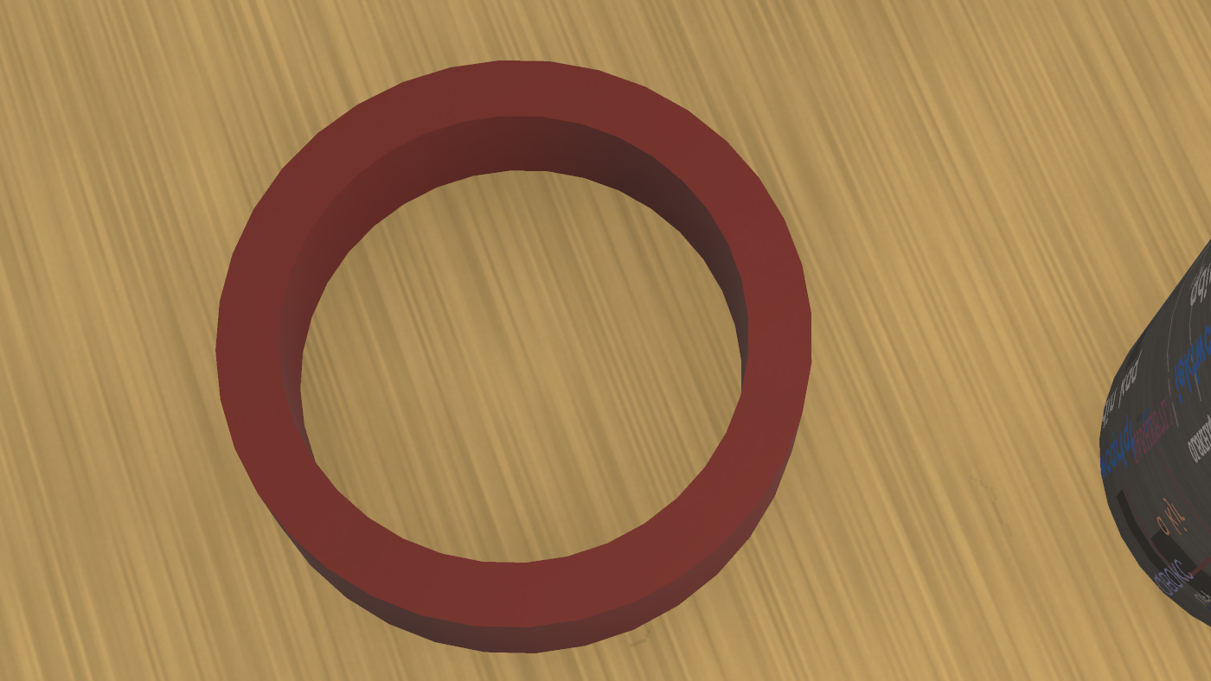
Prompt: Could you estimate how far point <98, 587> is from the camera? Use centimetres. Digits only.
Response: 36.3

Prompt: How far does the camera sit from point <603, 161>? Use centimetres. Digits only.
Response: 37.3

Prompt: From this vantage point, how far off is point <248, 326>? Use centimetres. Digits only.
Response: 35.1

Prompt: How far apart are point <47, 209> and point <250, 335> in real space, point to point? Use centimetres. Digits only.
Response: 5.7

